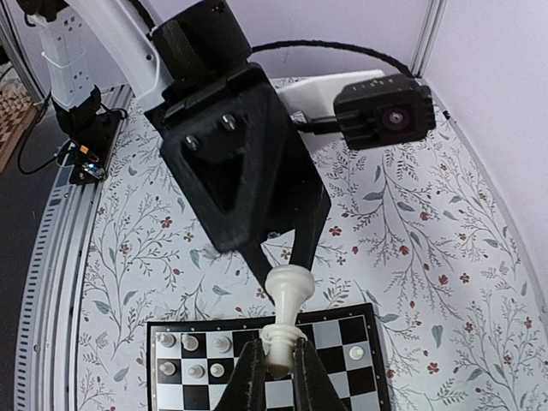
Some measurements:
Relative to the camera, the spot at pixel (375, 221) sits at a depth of 415 mm.
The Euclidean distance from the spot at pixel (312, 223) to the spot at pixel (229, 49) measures 137 mm.
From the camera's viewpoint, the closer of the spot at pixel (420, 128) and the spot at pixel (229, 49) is the spot at pixel (420, 128).
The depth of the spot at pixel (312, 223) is 153 mm.
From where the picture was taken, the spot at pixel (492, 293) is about 341 mm away.
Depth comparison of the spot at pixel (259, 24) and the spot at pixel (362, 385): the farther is the spot at pixel (259, 24).
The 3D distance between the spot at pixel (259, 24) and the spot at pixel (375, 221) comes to 481 mm.
